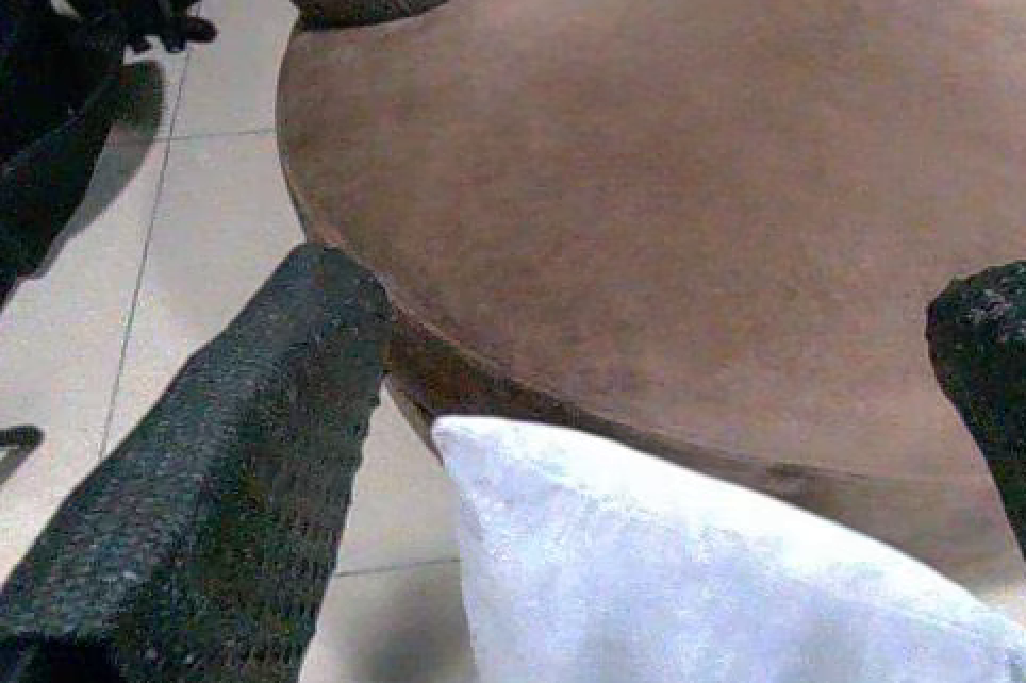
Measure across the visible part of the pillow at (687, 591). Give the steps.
Actual size ≈ 24.2 cm
Edges: (462, 591), (967, 591)
Size in pixels = 967 − 462 = 505 px
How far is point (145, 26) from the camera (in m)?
1.194
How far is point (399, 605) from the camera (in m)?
0.766
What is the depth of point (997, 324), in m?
0.092
